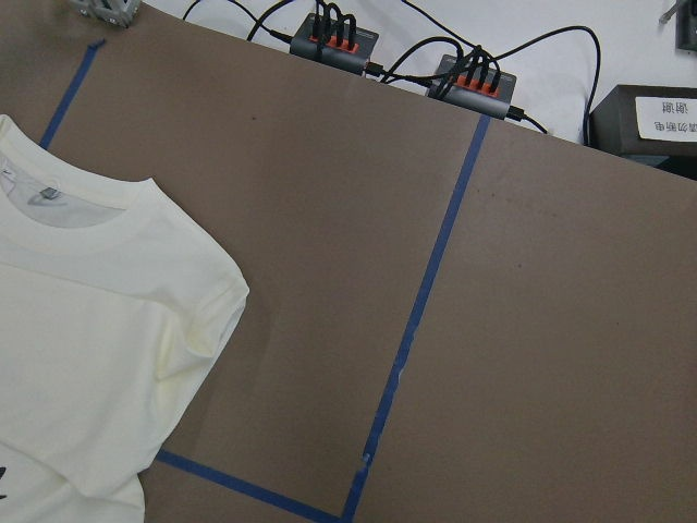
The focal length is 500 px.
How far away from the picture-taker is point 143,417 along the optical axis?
1.421 feet

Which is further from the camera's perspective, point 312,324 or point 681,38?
point 681,38

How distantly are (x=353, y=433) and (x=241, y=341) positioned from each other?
0.422ft

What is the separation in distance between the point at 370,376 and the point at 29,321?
313mm

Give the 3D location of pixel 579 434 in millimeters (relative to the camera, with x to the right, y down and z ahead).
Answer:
(199, 151, 436)

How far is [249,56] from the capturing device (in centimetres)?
51.4

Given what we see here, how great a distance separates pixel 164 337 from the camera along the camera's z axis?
0.438 meters

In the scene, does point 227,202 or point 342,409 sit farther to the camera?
point 227,202

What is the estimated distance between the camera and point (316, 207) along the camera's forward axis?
48.1cm

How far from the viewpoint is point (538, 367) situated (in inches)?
17.64

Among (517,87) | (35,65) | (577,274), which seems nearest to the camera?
(577,274)

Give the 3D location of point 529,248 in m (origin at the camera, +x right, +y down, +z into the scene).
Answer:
(0.168, -0.010, 0.470)

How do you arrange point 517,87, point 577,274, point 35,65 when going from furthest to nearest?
point 517,87, point 35,65, point 577,274

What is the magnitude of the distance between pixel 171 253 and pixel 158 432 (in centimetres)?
15.8

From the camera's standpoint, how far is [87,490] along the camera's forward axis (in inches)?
16.45

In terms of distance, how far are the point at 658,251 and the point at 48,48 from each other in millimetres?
637

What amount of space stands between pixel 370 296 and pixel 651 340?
0.255 metres

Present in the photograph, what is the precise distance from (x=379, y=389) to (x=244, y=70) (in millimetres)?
341

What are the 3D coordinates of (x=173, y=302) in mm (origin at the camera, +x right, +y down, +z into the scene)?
(-162, 39, 463)

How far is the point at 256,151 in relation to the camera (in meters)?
0.493

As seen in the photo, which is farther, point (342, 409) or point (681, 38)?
point (681, 38)

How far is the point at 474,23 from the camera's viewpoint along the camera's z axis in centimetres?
63.7

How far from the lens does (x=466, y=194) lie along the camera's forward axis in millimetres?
482
